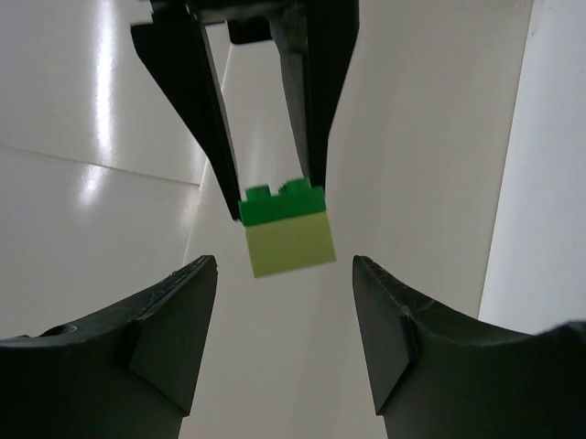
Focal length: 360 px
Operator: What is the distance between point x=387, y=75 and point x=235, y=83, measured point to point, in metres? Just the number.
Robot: 0.286
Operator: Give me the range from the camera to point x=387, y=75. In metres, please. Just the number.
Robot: 0.664
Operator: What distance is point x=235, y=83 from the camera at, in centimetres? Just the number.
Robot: 68.1
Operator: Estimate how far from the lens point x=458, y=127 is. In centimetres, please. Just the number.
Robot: 64.6
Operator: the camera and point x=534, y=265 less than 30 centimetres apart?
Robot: no
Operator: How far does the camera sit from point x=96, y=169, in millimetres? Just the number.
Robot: 739
